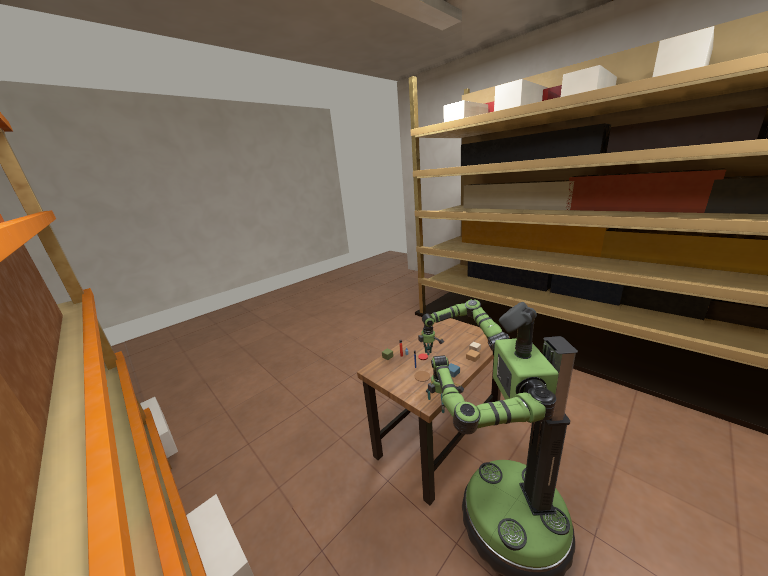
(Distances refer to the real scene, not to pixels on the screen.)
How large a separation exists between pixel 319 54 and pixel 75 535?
4674 mm

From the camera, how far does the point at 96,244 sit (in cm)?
460.1

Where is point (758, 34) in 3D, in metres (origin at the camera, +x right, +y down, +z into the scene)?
(2.799, -1.894, 2.189)

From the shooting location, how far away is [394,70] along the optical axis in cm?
456.8

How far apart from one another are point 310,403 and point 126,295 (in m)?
4.371

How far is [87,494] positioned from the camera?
554mm

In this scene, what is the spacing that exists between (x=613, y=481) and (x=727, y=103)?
3.093m

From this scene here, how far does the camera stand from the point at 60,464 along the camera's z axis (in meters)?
0.677

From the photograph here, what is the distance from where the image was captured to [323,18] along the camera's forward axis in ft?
9.465

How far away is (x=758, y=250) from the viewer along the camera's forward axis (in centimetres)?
232.4

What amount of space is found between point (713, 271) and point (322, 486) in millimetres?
3613

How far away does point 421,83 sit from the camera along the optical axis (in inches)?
189.45

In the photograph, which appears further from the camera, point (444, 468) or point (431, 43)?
point (431, 43)

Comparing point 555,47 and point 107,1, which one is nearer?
point 107,1

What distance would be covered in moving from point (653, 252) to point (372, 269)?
186.60 inches

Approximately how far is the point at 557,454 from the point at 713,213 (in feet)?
8.541

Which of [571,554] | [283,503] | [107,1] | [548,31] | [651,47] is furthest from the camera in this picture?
[548,31]

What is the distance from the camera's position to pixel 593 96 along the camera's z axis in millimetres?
2214

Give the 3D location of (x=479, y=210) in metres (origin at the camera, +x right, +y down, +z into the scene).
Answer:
(1.220, -0.990, 3.743)

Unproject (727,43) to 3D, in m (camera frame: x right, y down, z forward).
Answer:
(2.692, -1.916, 2.295)

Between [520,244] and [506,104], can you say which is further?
[520,244]

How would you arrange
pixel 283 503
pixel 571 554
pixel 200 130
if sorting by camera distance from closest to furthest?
pixel 571 554 < pixel 283 503 < pixel 200 130

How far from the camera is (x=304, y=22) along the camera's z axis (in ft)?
9.598
